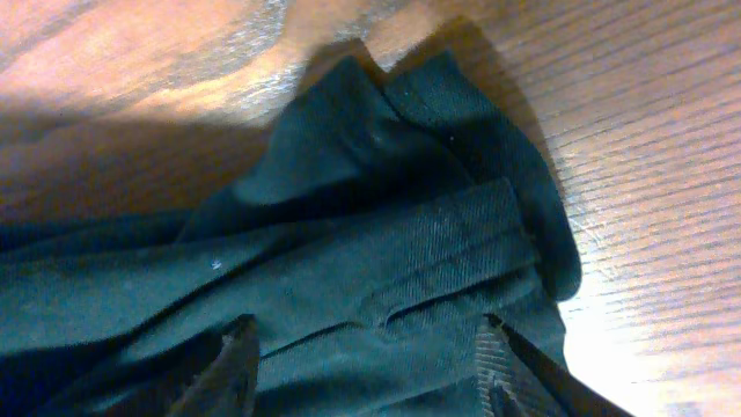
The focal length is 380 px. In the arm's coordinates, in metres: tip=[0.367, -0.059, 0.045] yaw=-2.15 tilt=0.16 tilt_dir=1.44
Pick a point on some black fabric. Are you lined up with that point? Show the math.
Black fabric: pixel (387, 233)
Where the gripper would land: (376, 291)
Error right in the picture ~ 0.003 m
Error up in the picture ~ 0.017 m
Picture right, in the arm's axes = (cos(yaw), sin(yaw)) = (cos(-2.15), sin(-2.15)) = (-0.547, -0.837)
Picture up, in the arm's axes = (-sin(yaw), cos(yaw)) = (0.837, -0.547)
Move = error right * picture right + error up * picture up = 0.003 * (-0.547, -0.837) + 0.017 * (0.837, -0.547) = (0.013, -0.012) m
Target = tip + move = (0.367, -0.059) + (0.013, -0.012) = (0.380, -0.071) m
Distance to move = sqrt(0.013**2 + (-0.012)**2) = 0.018 m
Lined up (within 0.02 m)? 0.018 < 0.02, so yes
